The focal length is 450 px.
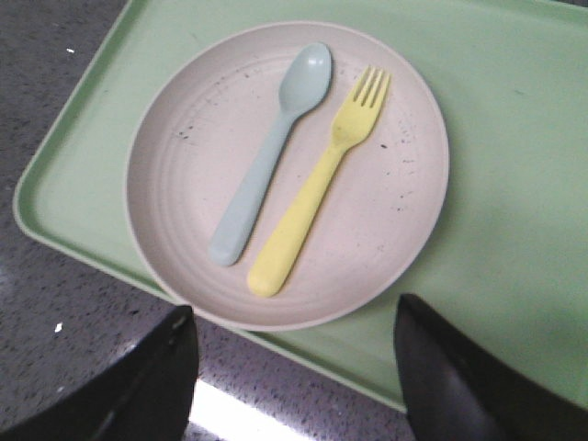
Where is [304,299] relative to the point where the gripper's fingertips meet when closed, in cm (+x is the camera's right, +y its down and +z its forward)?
(0.5, 2.1, 14.8)

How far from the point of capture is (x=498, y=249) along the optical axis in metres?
0.262

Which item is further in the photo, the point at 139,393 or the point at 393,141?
the point at 393,141

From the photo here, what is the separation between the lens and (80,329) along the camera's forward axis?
0.962 ft

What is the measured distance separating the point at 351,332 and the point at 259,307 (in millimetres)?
55

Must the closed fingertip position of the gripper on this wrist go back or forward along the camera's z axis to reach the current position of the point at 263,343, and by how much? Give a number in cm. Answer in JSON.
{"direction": "forward", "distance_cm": 14.4}

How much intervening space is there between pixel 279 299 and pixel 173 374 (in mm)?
178

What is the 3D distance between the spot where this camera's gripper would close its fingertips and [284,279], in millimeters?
156

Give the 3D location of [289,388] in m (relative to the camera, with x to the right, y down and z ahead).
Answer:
(-0.001, 0.103, 0.262)

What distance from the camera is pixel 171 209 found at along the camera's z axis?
0.991 feet

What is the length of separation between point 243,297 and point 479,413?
210 mm

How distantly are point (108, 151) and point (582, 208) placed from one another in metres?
0.308

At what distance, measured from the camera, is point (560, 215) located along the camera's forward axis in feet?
0.857

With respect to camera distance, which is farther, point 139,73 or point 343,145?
point 139,73

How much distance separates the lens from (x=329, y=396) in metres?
0.257

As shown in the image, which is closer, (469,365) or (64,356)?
(469,365)

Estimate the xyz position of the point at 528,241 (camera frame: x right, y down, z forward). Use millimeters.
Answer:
(135, 18, 260)

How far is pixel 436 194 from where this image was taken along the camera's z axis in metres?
0.255

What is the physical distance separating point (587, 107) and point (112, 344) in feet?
1.073

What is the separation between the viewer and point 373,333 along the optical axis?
262 millimetres

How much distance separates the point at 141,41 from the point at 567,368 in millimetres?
356

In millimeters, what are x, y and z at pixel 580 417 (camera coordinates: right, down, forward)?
(40, 29, 63)

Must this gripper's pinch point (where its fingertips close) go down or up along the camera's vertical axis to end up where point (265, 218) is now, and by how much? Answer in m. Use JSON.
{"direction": "up", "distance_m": 0.027}

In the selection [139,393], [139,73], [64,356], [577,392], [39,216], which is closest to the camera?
[139,393]

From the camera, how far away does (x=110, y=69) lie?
13.74 inches

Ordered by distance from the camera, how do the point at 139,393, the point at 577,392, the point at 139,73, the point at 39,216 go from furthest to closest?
the point at 139,73, the point at 39,216, the point at 577,392, the point at 139,393

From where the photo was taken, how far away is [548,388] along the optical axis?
0.236 m
